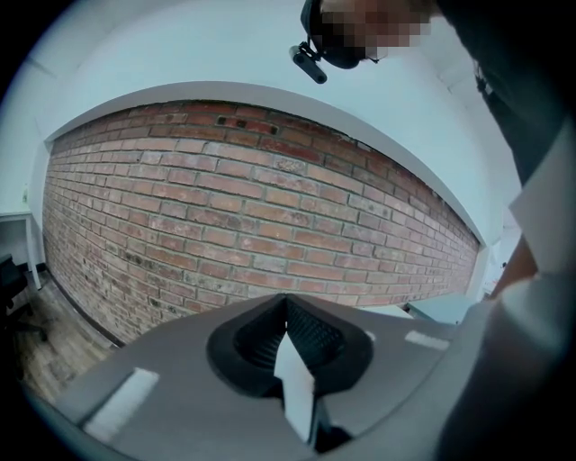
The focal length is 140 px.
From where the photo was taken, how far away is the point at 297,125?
413mm

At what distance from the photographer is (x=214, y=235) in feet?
1.366

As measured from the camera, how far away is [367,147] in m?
0.460

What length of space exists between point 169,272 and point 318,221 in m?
0.578

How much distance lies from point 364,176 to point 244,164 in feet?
1.454

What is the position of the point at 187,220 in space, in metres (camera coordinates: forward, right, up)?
(0.396, -0.335, 0.033)

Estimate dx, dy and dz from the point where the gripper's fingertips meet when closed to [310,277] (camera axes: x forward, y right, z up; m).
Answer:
(0.374, 0.078, -0.124)

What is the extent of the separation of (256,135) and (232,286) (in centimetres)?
53.1

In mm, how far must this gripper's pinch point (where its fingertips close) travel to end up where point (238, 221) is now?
364

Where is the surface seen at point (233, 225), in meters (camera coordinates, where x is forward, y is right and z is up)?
(0.422, -0.174, 0.014)

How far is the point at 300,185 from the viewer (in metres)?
0.439

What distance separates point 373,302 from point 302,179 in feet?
2.108

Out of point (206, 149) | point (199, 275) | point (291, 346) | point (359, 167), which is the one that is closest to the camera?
point (291, 346)

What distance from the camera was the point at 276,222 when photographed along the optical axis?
444mm

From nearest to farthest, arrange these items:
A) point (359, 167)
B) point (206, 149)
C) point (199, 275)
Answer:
point (206, 149) → point (199, 275) → point (359, 167)

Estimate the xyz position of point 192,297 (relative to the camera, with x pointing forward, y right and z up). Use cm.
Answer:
(42.3, -36.2, -25.7)

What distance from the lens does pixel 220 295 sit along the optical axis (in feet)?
1.448

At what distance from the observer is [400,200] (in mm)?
514

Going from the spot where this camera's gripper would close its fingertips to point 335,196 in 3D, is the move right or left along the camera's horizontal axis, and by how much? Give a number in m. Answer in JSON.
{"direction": "right", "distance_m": 0.161}

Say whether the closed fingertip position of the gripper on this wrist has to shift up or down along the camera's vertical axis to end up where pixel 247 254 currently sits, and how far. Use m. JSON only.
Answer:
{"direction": "down", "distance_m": 0.028}

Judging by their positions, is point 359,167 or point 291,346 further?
point 359,167

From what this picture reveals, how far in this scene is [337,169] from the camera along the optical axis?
0.452 metres

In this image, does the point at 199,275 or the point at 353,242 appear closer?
the point at 199,275

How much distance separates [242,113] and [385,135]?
19.16 inches

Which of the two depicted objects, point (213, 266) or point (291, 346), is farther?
point (213, 266)

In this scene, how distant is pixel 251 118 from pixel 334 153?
1.049 ft

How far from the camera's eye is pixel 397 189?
50.5 centimetres
